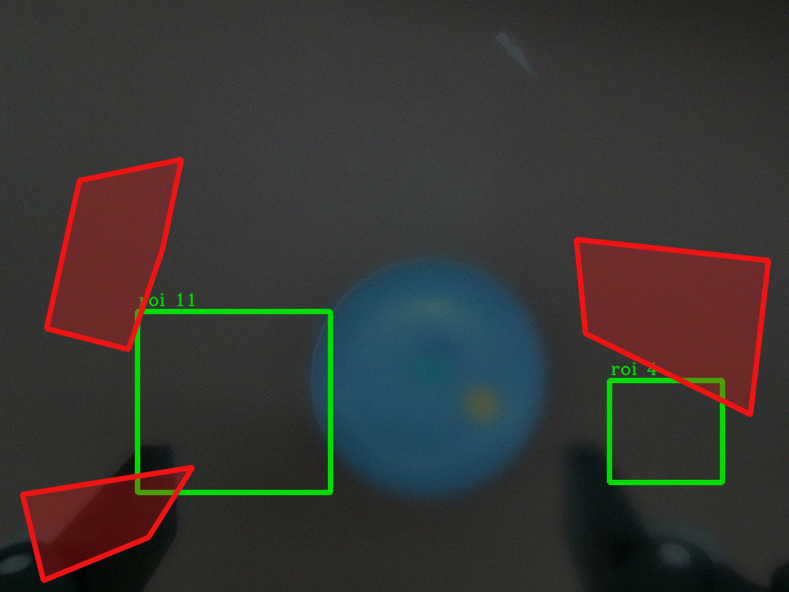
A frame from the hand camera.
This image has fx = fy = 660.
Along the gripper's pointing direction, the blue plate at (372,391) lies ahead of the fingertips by 0.399 m.
